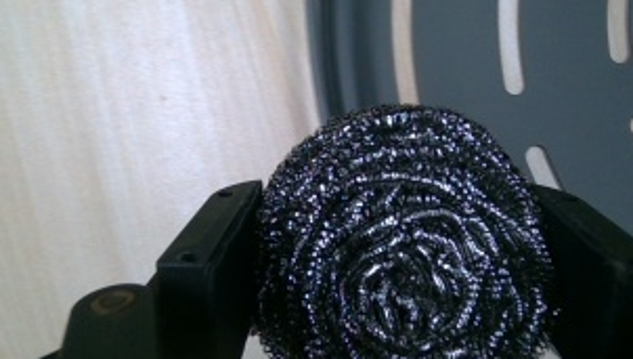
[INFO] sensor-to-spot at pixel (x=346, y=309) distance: 6.8 centimeters
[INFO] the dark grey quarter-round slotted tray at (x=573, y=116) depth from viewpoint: 16.6 centimeters
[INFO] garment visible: No
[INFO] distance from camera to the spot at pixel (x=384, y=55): 17.2 centimeters
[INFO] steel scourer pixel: (x=403, y=265)
